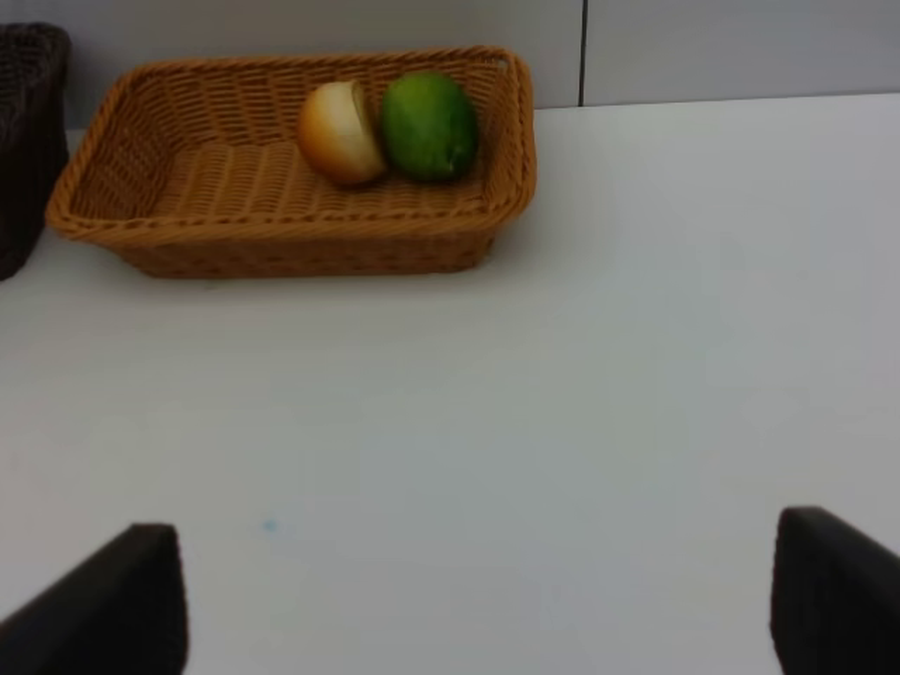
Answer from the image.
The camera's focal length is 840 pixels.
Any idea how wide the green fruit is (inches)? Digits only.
2.4

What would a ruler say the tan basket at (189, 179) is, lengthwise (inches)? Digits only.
10.9

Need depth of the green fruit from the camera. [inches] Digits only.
20.6

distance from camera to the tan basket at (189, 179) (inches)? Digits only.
23.0

